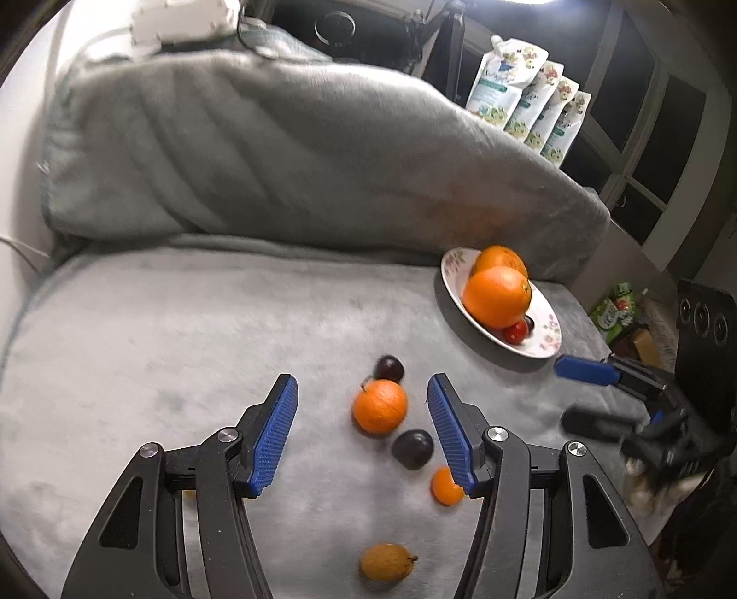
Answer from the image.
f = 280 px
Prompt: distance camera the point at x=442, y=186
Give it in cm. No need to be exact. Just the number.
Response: 26

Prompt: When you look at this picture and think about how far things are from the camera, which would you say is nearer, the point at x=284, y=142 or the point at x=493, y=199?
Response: point at x=284, y=142

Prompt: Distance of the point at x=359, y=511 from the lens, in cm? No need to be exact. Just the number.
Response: 14

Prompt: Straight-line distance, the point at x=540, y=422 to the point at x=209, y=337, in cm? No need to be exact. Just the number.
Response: 30

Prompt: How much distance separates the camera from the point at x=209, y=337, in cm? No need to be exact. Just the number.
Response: 19

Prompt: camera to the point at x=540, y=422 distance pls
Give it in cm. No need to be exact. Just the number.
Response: 22

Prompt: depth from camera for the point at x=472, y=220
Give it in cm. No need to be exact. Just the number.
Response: 31

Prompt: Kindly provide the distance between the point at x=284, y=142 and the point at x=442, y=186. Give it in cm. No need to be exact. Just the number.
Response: 16

